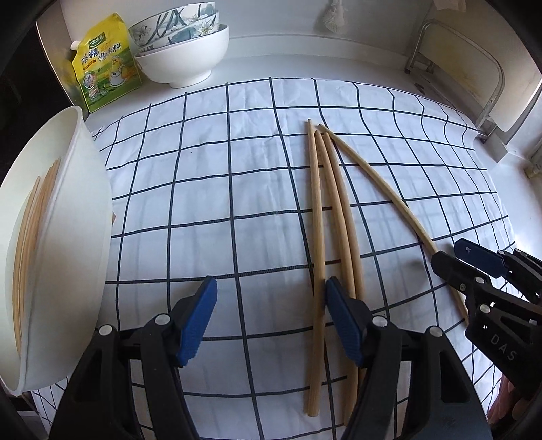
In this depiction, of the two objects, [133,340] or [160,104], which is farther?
[160,104]

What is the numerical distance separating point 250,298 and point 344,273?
2.34 inches

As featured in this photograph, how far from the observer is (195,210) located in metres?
0.14

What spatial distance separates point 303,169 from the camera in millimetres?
157

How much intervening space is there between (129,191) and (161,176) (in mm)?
34

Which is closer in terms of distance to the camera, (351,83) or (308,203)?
(308,203)

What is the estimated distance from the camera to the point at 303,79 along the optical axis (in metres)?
0.18

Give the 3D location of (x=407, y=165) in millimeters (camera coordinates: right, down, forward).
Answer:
(133, -60, 163)

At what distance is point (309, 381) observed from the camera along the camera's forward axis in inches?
3.80

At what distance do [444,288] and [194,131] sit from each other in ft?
0.85

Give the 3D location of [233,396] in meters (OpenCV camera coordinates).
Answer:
(-0.022, 0.101, 0.092)

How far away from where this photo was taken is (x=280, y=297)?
11.8 cm

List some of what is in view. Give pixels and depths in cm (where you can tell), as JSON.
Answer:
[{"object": "white tray", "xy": [78, 237]}, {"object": "checked cloth", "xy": [204, 203], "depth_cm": 14.4}]

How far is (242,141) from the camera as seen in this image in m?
0.17

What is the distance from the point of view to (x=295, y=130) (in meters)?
0.18

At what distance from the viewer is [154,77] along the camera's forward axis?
18.4cm

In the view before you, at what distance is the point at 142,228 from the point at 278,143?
0.13 meters
